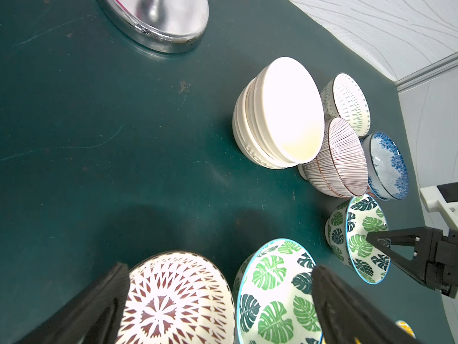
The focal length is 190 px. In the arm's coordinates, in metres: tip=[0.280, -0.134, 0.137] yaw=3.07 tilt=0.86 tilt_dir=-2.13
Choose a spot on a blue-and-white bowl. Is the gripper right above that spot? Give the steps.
Blue-and-white bowl: at (388, 173)
Where the gripper would land: (177, 255)
Error right in the image ≈ 0.398 m
Error up in the image ≈ 0.109 m
Image right, in the arm's axes = (cos(yaw), sin(yaw)) = (cos(3.07), sin(3.07)) = (-0.997, 0.072)
Image up, in the arm's axes = (-sin(yaw), cos(yaw)) = (-0.072, -0.997)
Move = error right × image right + error up × image up = 0.398 × (-0.997, 0.072) + 0.109 × (-0.072, -0.997) = (-0.405, -0.080) m
Target = tip + move = (0.280, -0.134) + (-0.405, -0.080) = (-0.125, -0.214) m
Distance to move = √((-0.405)² + (-0.080)²) = 0.413 m
Lined up (within 0.02 m)? 0.413 ≥ 0.02, so no
